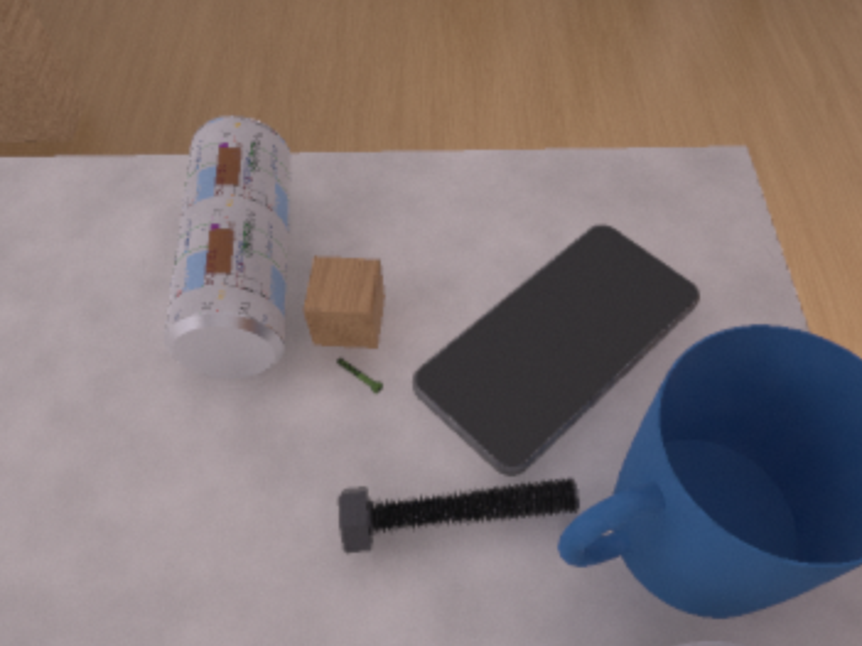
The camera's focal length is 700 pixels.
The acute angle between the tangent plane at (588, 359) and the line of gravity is 90 degrees.
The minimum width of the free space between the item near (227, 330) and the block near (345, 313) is 1.0 centimetres.
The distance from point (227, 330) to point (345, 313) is 5.4 centimetres.
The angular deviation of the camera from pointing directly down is 35 degrees.
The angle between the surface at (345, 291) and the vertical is 90 degrees.
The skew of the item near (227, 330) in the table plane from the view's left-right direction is 86 degrees.
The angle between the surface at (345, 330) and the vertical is 0 degrees.
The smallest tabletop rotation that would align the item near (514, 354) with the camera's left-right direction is 43 degrees.
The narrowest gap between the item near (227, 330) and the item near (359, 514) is 7.3 centimetres.
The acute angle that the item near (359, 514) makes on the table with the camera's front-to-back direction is 86 degrees.
